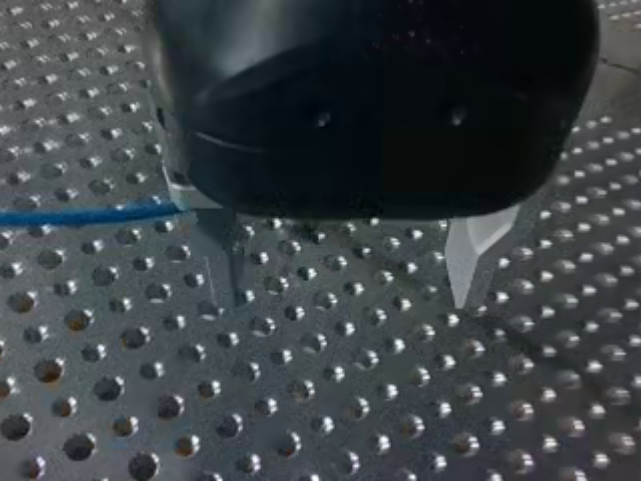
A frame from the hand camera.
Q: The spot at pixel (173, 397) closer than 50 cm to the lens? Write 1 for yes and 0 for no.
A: 1
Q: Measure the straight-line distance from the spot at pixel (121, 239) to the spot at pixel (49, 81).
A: About 10.2 cm apart.
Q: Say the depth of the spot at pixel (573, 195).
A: Depth: 31.1 cm.
